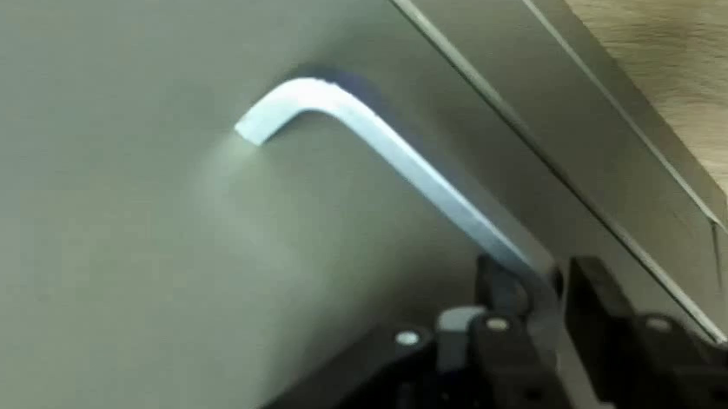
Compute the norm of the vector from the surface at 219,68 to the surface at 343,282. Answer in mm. 65 mm
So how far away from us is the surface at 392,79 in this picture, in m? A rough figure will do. 0.22 m
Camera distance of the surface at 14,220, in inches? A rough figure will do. 5 in
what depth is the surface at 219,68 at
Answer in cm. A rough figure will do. 17 cm
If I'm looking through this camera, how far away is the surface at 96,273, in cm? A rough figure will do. 13 cm
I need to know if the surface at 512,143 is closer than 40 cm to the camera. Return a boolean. true
